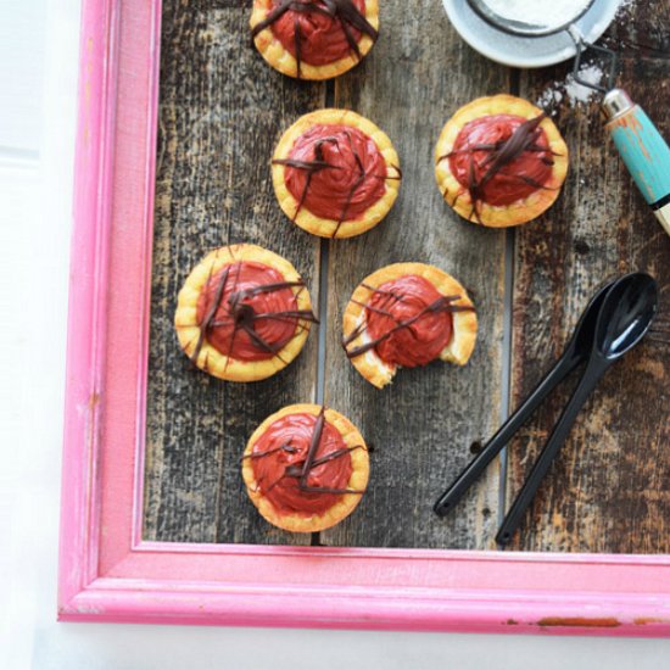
Measure the spoon handle at (x=550, y=451) to the red cream filling at (x=291, y=459), straight line. Use a full sentence.
=> The 3D distance between the spoon handle at (x=550, y=451) and the red cream filling at (x=291, y=459) comes to 13.1 centimetres.
How wide should I open the fingers to get around the cookie cup crust at (x=210, y=351)? Use a full sentence.
=> The physical width of the cookie cup crust at (x=210, y=351) comes out to 6.8 centimetres.
Which is physically bigger? the black plastic spoon at (x=606, y=351) or the spoon handle at (x=550, y=451)
Use a full sentence.
=> Regardless of how they appear in the image, the bigger of the black plastic spoon at (x=606, y=351) and the spoon handle at (x=550, y=451) is the black plastic spoon.
Can you estimate how wide the red cream filling at (x=291, y=459) actually is? Use a full sentence.
=> The span of the red cream filling at (x=291, y=459) from edge to edge is 5.0 centimetres.
